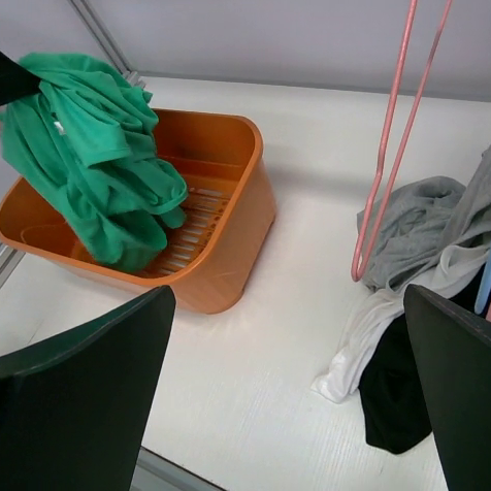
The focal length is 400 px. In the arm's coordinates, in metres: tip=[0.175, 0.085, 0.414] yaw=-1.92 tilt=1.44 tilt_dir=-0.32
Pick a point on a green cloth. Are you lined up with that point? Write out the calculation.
Green cloth: at (94, 165)
Going straight down, the gripper lands at: (364, 434)
Gap right in the image ≈ -0.263 m
Gap up in the image ≈ 0.261 m
Image right, in the arm's axes = (cos(yaw), sin(yaw)) = (cos(-1.92), sin(-1.92)) = (-0.342, -0.940)
Image up, in the arm's axes = (-sin(yaw), cos(yaw)) = (0.940, -0.342)
Move = gap right × image right + gap up × image up = -0.263 × (-0.342, -0.940) + 0.261 × (0.940, -0.342) = (0.335, 0.158) m
Target = tip + move = (0.175, 0.085) + (0.335, 0.158) = (0.510, 0.243) m
Length of the move = √(0.335² + 0.158²) = 0.370 m
Lined up (within 0.02 m)? 0.370 ≥ 0.02, so no
